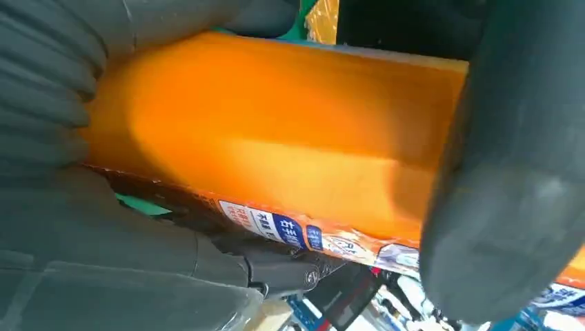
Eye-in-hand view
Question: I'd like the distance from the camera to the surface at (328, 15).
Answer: 38.4 centimeters

